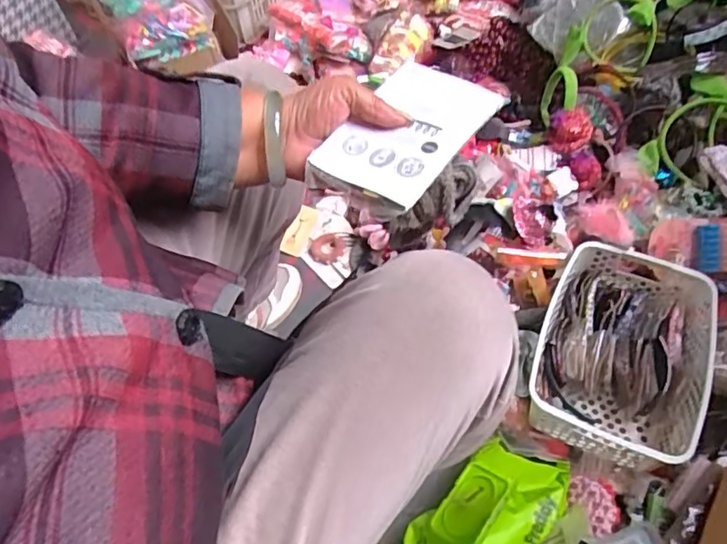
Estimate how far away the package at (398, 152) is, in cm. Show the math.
Endpoints: (306, 182), (505, 98)
True size ≈ 16.9 cm
Apparent size = √((505 − 306)² + (182 − 98)²) = 216 px
Focal length ≈ 560 px
Depth = focal length × true size ÷ apparent size = 560 × 16.9 ÷ 216 = 43.8 cm
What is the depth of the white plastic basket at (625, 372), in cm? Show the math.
Endpoints: (655, 258), (601, 458)
True size ≈ 28.2 cm
Apparent size = √((655 − 601)² + (458 − 258)²) = 207 px
Depth = focal length × true size ÷ apparent size = 560 × 28.2 ÷ 207 = 76.3 cm
